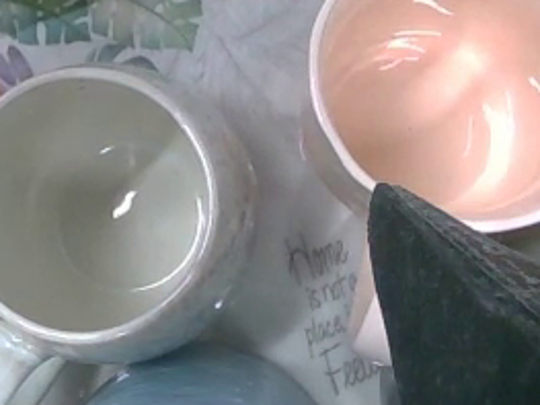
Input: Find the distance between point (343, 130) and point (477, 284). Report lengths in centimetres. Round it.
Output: 20 centimeters
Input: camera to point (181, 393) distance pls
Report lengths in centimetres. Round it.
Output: 23 centimeters
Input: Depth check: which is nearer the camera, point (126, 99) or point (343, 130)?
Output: Point (126, 99)
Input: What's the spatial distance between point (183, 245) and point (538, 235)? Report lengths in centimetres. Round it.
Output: 12 centimeters
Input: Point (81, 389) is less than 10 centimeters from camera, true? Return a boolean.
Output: False
